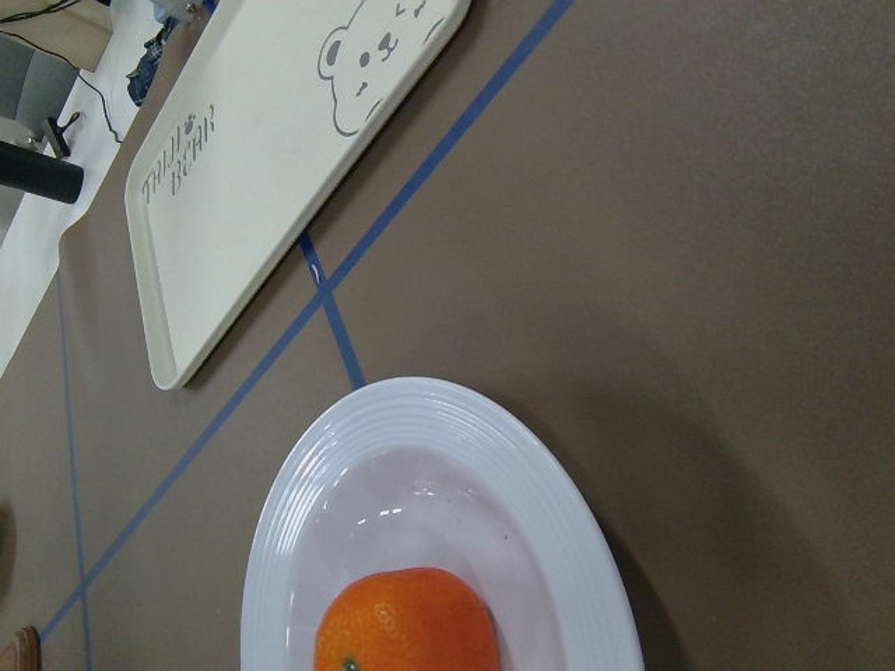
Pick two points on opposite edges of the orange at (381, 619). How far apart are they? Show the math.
Physical size ≈ 6.4 cm
Edge pixels: (323, 619), (490, 619)
Size in the image = 490 − 323 = 167 px
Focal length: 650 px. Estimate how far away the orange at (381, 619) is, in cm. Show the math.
Distance from the camera = focal length × physical size / size in the image = 650 × 6.4 / 167 = 24.9 cm
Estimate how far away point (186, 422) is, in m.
0.487
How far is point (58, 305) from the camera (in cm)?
75.5
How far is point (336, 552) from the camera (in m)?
0.310
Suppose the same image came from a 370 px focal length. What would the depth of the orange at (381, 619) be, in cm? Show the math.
Distance from the camera = focal length × physical size / size in the image = 370 × 6.4 / 167 = 14.2 cm
